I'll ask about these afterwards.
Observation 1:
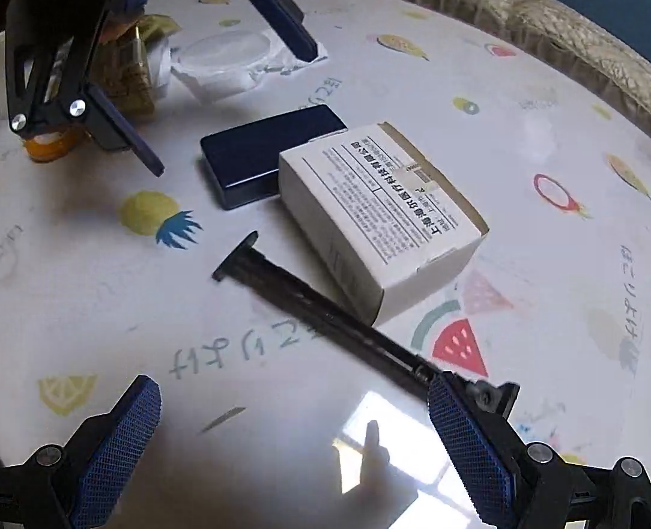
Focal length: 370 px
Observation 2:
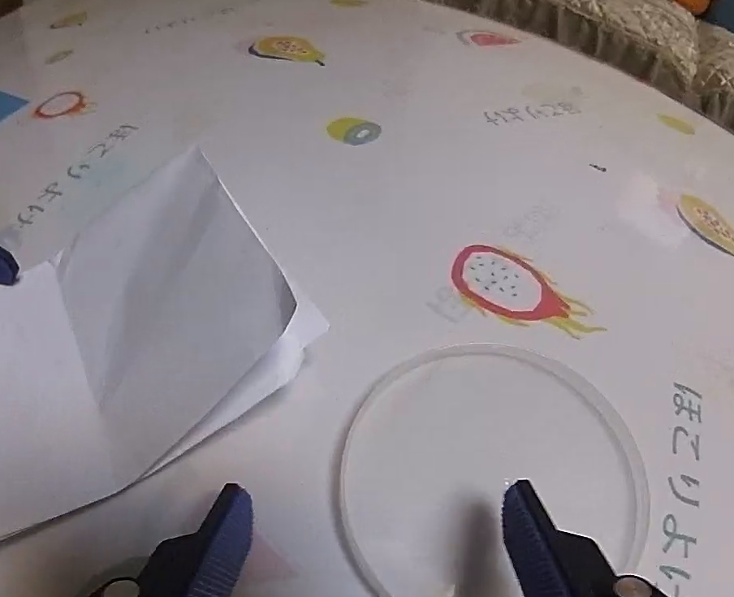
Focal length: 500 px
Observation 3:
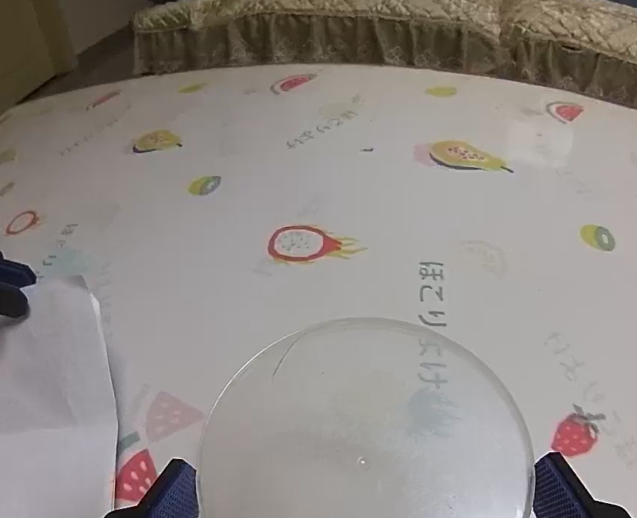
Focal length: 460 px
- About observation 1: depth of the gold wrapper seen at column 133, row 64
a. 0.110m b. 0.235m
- b
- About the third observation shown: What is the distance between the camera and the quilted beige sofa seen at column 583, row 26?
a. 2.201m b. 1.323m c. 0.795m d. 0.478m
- c
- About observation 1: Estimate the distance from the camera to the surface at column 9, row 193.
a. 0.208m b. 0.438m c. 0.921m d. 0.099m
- a
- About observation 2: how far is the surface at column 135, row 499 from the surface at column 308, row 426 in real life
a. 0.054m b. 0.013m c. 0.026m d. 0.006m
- a
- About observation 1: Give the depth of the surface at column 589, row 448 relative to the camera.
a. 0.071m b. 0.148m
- b
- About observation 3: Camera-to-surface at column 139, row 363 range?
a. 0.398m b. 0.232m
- b
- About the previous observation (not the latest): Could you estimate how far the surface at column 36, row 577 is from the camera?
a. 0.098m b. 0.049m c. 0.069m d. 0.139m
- a
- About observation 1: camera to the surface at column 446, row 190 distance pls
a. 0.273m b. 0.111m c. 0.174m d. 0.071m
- c
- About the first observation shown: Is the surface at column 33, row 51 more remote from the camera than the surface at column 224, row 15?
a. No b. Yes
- a
